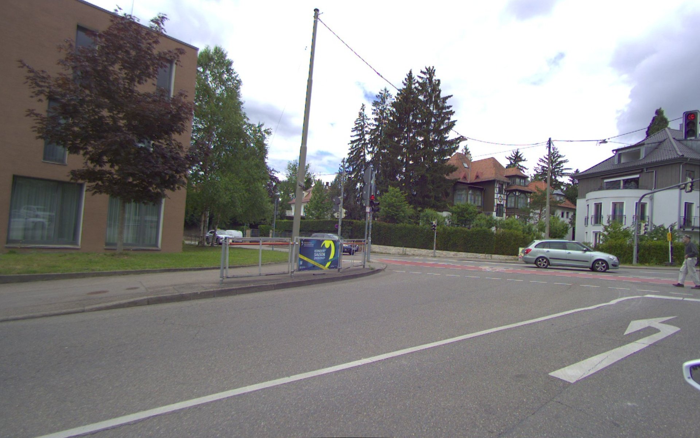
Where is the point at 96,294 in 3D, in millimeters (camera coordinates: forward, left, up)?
(7506, 5368, -1455)

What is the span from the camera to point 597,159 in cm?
4515

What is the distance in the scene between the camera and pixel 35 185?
14563mm

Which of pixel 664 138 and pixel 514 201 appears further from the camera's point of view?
pixel 514 201

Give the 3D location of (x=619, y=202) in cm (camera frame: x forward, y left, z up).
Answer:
(3820, -2842, 198)

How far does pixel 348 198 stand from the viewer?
63.6 metres

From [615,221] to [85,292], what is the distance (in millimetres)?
41748

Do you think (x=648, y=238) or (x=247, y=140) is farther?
(x=648, y=238)

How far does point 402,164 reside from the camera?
155ft

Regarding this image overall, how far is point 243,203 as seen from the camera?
21669mm

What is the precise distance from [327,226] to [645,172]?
3417 cm

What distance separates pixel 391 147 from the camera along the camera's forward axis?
46377 mm

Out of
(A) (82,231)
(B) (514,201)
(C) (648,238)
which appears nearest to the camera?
(A) (82,231)

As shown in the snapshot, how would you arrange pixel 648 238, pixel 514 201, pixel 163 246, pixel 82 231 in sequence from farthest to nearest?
pixel 514 201, pixel 648 238, pixel 163 246, pixel 82 231

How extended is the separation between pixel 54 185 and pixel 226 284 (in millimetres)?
11533

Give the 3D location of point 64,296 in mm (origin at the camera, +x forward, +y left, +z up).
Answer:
(7327, 5889, -1475)

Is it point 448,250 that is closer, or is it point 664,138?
point 448,250

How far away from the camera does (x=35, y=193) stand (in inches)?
572

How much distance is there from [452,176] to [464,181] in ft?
30.5

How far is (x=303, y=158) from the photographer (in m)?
14.8

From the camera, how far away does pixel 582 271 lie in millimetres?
14887

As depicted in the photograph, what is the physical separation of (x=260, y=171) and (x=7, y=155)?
12.5 meters

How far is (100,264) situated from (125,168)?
277cm
